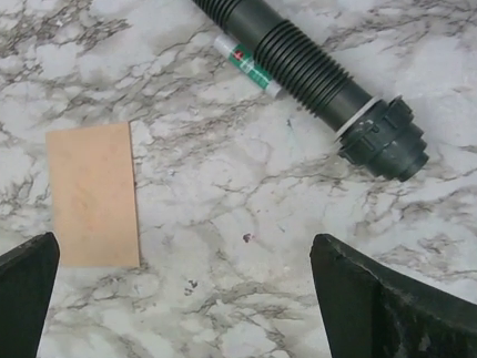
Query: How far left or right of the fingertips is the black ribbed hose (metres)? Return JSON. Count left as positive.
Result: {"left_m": -0.147}
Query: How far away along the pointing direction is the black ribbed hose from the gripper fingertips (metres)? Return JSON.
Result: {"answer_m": 0.166}
